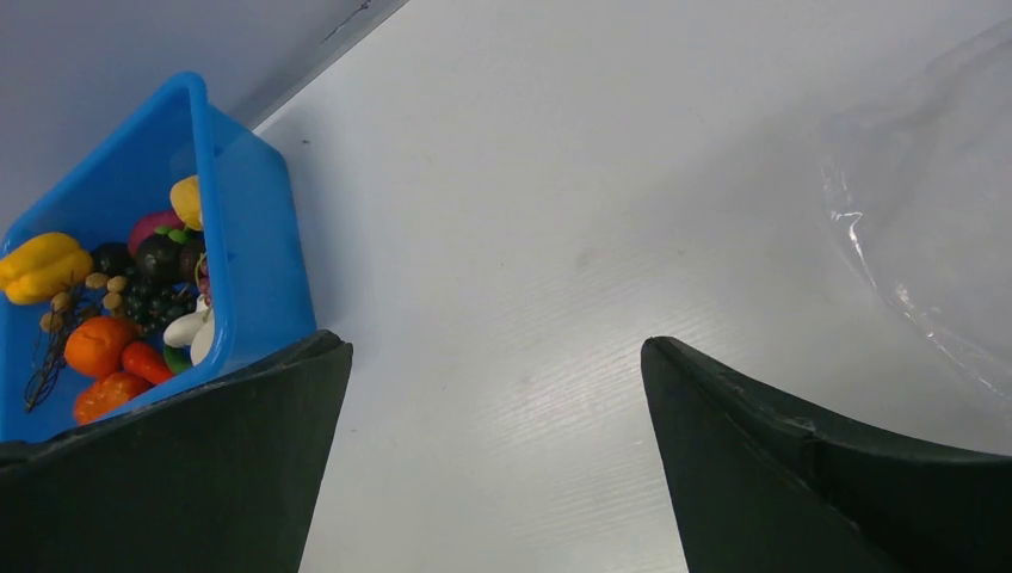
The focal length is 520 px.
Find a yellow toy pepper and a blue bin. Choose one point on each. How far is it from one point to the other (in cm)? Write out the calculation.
Yellow toy pepper: at (47, 263), depth: about 59.3 cm
Blue bin: at (177, 140), depth: about 55.5 cm
Difference across the image: about 22.1 cm
Depth difference = 59.3 - 55.5 = 3.8 cm
Distance = sqrt(difference across the image^2 + depth difference^2) = sqrt(22.1^2 + 3.8^2) = 22.4 cm
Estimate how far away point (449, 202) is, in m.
0.47
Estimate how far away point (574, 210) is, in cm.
41.3
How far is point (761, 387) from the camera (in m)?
0.10
